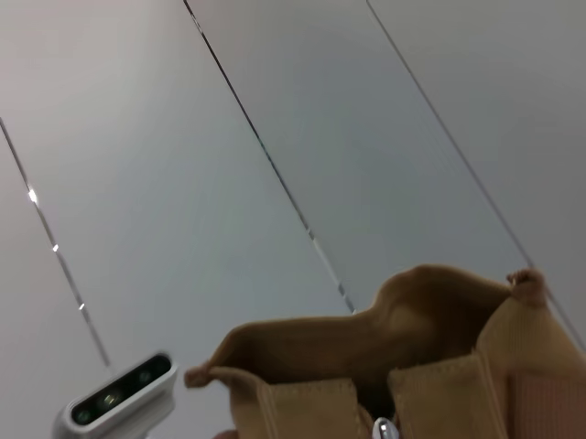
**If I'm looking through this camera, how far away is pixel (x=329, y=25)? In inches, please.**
33.1 in

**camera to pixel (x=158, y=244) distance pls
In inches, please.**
30.8 in

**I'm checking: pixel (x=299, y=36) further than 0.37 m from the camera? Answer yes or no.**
Yes

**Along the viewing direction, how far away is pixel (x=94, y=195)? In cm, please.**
78.8 cm

